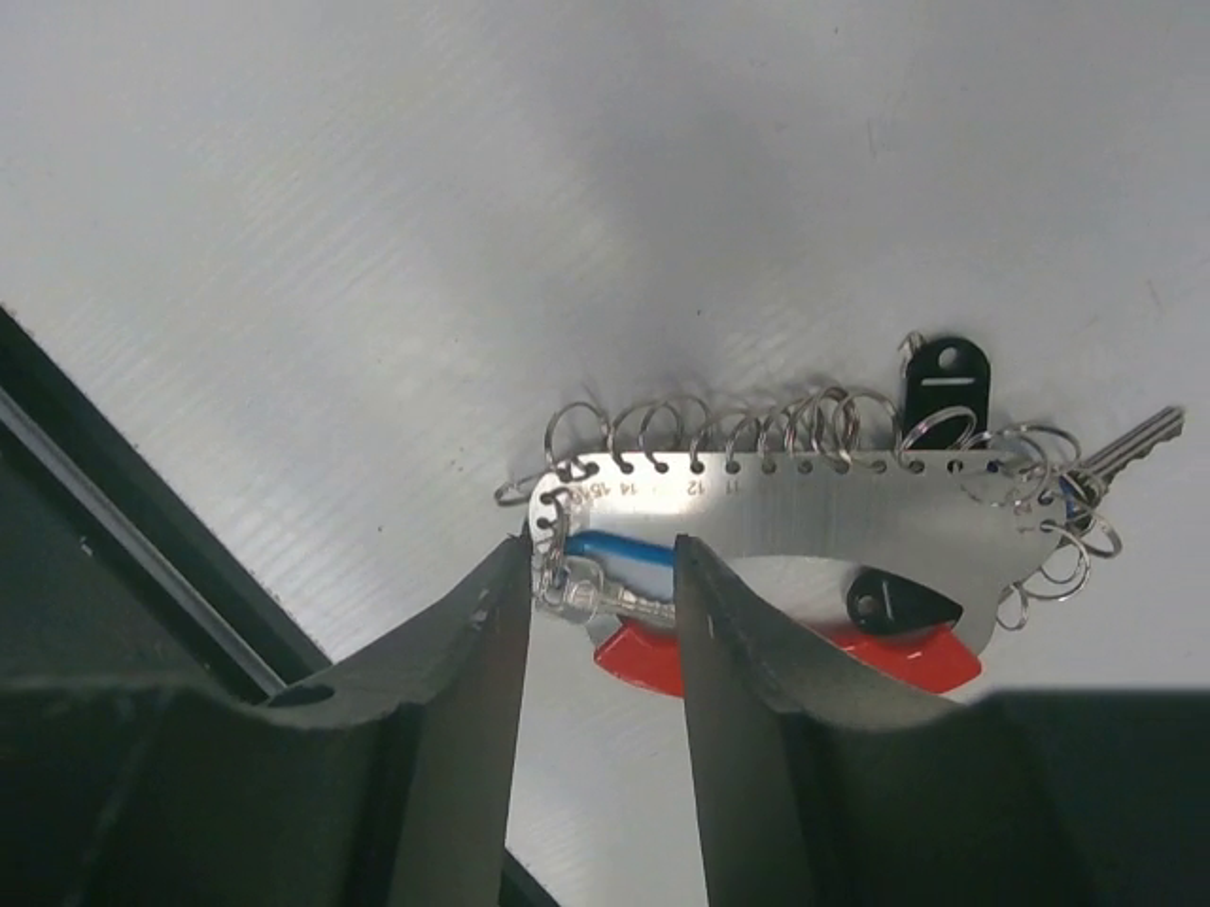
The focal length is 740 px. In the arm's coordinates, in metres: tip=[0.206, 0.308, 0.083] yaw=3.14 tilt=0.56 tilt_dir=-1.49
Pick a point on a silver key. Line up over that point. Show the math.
Silver key: at (1165, 426)
Spot straight below the gripper: (616, 448)
Gap right in the image ≈ 0.154 m
Gap up in the image ≈ 0.008 m
Image right, in the arm's axes = (cos(yaw), sin(yaw)) = (cos(3.14), sin(3.14)) = (-1.000, 0.002)
Image up, in the arm's axes = (-sin(yaw), cos(yaw)) = (-0.002, -1.000)
Move = gap right · image right + gap up · image up = 0.154 · (-1.000, 0.002) + 0.008 · (-0.002, -1.000) = (-0.154, -0.008) m
Target = tip + move = (0.206, 0.308) + (-0.154, -0.008) = (0.052, 0.300) m
Distance to move = √((-0.154)² + (-0.008)²) = 0.154 m
Already lined up (within 0.02 m)? 0.154 ≥ 0.02, so no
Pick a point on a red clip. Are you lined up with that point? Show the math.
Red clip: at (931, 660)
Spot straight below the gripper: (616, 448)
Gap right in the image ≈ 0.095 m
Gap up in the image ≈ -0.063 m
Image right, in the arm's axes = (cos(yaw), sin(yaw)) = (cos(3.14), sin(3.14)) = (-1.000, 0.002)
Image up, in the arm's axes = (-sin(yaw), cos(yaw)) = (-0.002, -1.000)
Move = gap right · image right + gap up · image up = 0.095 · (-1.000, 0.002) + (-0.063) · (-0.002, -1.000) = (-0.095, 0.063) m
Target = tip + move = (0.206, 0.308) + (-0.095, 0.063) = (0.111, 0.371) m
Distance to move = √((-0.095)² + 0.063²) = 0.114 m
Lined up (within 0.02 m)? 0.114 ≥ 0.02, so no
